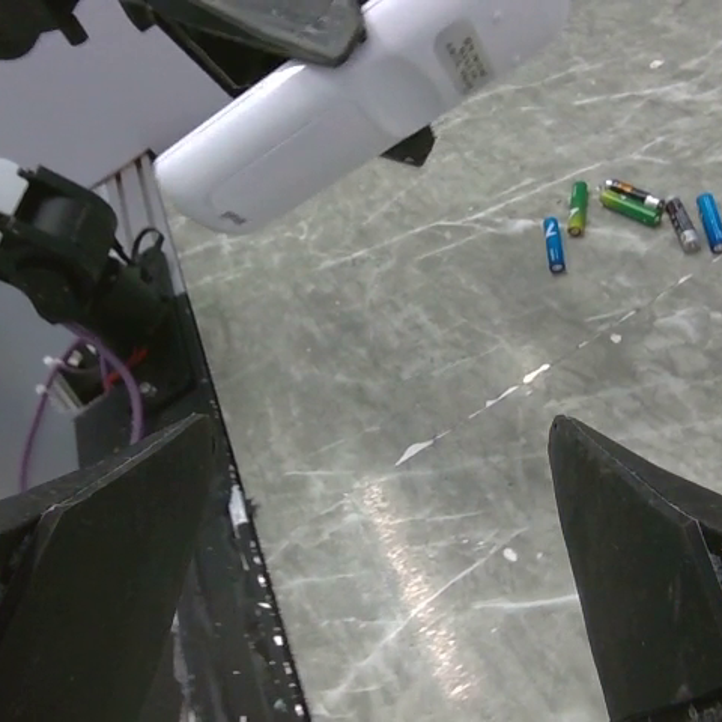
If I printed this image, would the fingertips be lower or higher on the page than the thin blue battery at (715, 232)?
Lower.
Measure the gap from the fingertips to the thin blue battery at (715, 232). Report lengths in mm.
301 mm.
